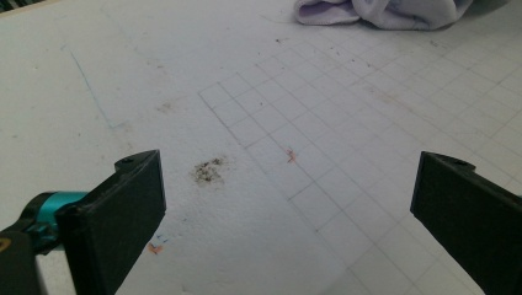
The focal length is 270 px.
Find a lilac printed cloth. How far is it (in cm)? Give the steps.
Pixel: (394, 15)
Edge pixels: (296, 14), (461, 14)
Apparent size = 461 - 296 = 165 px
Actual size ≈ 16.2 cm
Distance from the camera = focal length * actual size / apparent size = 270 * 16.2 / 165 = 26.5 cm
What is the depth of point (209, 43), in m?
0.264
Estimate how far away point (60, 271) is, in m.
0.141
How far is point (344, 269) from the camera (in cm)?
13.6
